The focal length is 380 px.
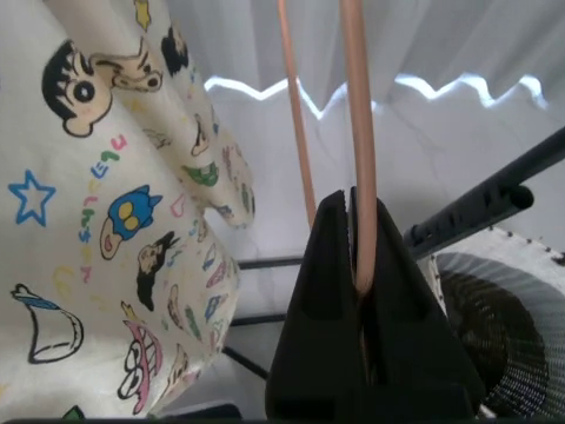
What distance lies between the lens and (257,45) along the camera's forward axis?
0.955 m

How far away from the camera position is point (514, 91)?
1192 mm

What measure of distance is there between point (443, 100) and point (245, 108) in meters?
0.624

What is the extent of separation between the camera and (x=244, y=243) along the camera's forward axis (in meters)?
1.051

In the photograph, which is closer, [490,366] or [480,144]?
[490,366]

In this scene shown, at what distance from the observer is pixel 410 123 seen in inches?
45.20

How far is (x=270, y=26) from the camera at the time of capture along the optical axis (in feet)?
2.940

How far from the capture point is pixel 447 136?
1143 millimetres

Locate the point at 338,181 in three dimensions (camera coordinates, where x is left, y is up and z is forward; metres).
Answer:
(-0.165, 0.087, 1.099)

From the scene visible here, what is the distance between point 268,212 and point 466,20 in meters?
0.708

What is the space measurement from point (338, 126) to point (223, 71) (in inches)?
14.53

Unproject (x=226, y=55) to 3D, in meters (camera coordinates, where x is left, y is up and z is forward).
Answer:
(0.148, 0.419, 1.033)

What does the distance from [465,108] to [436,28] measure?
347mm

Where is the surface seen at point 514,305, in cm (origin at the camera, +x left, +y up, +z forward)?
(-55.3, -22.3, 85.3)

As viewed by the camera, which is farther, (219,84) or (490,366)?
(219,84)

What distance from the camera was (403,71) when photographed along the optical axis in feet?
3.619

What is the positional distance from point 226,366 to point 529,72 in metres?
1.253

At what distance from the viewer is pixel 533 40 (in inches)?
38.79

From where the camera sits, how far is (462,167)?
1120mm

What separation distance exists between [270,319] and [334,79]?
2.233 ft

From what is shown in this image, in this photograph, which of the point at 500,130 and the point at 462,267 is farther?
the point at 500,130
